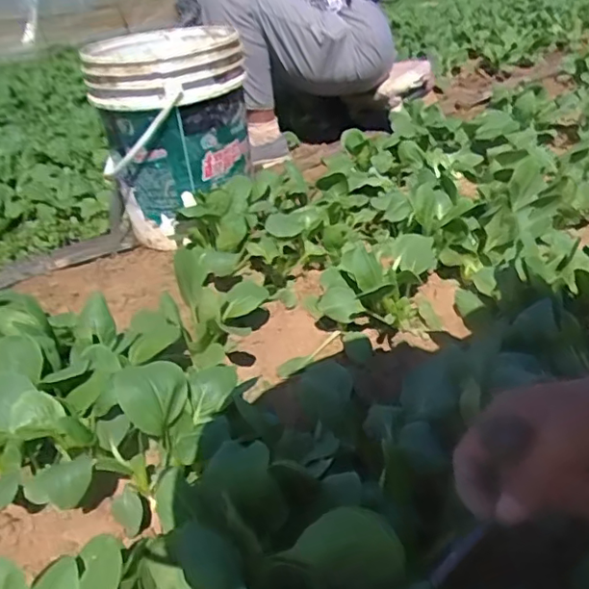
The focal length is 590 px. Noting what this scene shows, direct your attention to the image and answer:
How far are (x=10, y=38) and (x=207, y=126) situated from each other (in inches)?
72.71

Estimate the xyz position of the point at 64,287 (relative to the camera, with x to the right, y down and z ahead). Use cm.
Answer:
(-40.6, -1.3, 104.0)

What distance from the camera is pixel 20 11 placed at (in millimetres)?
2333

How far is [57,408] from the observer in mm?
562

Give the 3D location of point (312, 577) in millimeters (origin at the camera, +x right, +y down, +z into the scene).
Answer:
(11, 171, 355)

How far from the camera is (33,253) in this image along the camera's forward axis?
1.137m

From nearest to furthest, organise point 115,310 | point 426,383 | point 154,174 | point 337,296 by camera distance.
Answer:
point 426,383 < point 337,296 < point 115,310 < point 154,174

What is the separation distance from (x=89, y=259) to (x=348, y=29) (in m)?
0.952

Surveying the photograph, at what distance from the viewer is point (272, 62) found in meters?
1.502

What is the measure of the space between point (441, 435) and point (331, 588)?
0.176 metres

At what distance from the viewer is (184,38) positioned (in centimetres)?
121.0

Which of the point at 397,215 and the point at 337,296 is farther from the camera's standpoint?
the point at 397,215

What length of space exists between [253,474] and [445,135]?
1.133 metres

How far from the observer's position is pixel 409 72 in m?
1.795

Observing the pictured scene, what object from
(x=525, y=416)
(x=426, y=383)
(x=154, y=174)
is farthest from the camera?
(x=154, y=174)

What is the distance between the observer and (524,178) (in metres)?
0.971

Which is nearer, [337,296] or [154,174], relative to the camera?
[337,296]

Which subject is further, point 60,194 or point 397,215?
point 60,194

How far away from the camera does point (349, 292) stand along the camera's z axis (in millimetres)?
803

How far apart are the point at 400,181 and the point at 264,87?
45.6 centimetres

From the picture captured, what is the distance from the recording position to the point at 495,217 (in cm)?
88.1

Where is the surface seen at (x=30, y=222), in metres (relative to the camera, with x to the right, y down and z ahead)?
(-0.543, -0.147, 1.209)

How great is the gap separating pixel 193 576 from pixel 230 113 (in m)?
0.920
